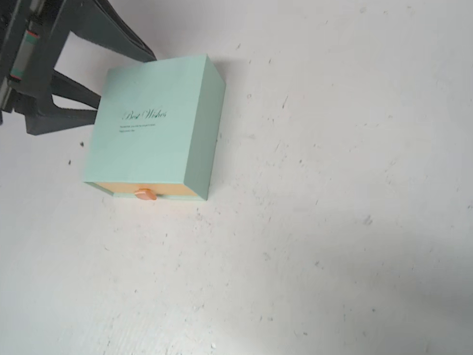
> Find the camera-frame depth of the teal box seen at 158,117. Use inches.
about 9.1 in
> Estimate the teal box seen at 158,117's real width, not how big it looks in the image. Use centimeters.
about 9.8 cm
